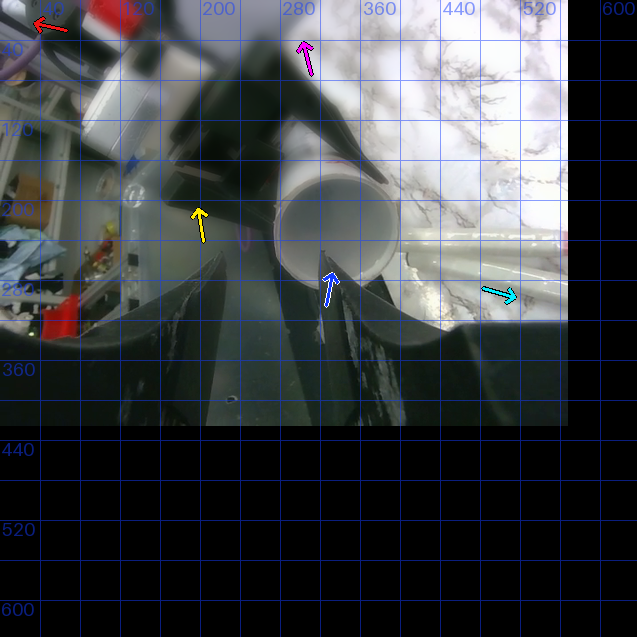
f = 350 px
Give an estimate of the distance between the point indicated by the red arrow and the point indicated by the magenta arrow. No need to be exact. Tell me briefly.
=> Around 21 inches.
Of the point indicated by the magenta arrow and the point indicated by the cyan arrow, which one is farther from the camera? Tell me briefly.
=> It would be the point indicated by the magenta arrow.
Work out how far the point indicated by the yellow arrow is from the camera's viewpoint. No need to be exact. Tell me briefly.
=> Looks like 9 inches.
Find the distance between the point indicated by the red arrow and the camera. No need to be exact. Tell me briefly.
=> I'd say 8 inches.
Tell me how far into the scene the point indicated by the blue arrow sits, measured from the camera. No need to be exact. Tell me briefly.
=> Close to 5 inches.
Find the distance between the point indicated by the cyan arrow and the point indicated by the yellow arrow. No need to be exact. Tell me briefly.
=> Approximately 12 inches.
